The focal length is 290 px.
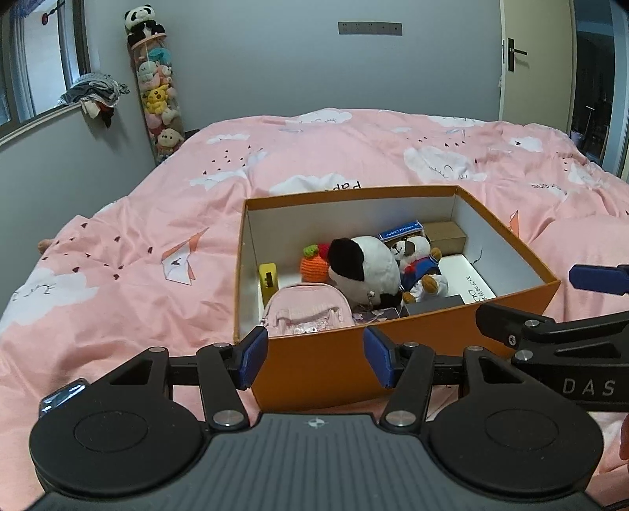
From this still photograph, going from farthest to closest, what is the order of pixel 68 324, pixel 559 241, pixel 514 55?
pixel 514 55 > pixel 559 241 > pixel 68 324

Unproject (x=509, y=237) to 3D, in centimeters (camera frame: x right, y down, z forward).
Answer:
(22.4, -3.0, 28.5)

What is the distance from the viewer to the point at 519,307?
0.216 metres

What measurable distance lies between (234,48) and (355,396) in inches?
82.75

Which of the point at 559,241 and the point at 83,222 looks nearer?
the point at 559,241

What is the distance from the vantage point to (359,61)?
5.178 feet

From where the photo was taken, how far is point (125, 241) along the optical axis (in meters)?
0.463

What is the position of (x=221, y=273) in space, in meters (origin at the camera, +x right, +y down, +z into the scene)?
(-0.126, 0.014, 0.379)

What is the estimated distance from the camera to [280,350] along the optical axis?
0.189 meters

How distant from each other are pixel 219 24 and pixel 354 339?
2161 mm

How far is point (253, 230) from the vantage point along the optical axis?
1.195ft

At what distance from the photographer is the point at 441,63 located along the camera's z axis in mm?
1510

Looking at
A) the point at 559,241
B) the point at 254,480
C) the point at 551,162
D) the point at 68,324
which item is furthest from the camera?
the point at 551,162

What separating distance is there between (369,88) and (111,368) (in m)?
2.021

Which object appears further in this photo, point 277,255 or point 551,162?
point 551,162

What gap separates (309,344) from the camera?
18.9 centimetres

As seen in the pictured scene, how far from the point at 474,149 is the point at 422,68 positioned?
1.367 metres

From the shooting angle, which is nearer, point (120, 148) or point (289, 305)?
point (289, 305)

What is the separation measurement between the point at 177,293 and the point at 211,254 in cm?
9.7

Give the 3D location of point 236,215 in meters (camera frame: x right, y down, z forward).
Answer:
(-0.141, -0.084, 0.505)

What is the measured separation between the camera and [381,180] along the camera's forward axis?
495 millimetres

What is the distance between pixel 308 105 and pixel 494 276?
72.37 inches

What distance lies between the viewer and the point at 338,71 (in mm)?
1632
